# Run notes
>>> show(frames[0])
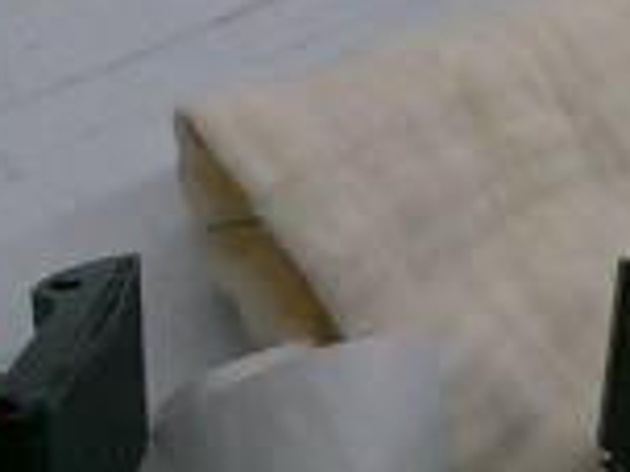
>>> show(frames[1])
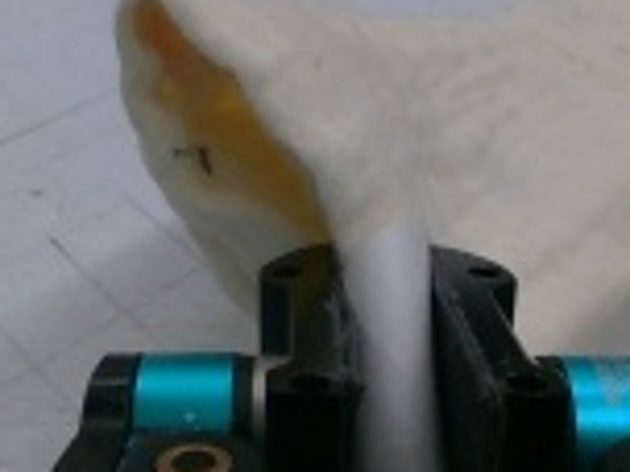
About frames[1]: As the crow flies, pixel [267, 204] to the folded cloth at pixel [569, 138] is 0.10m.
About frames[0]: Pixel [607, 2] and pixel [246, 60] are 0.06m apart.
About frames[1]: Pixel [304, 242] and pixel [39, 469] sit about 0.06m from each other.
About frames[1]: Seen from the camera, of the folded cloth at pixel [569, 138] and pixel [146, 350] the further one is the folded cloth at pixel [569, 138].
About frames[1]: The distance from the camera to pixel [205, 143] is 0.14m.
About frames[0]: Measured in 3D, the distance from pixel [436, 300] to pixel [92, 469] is 0.05m.
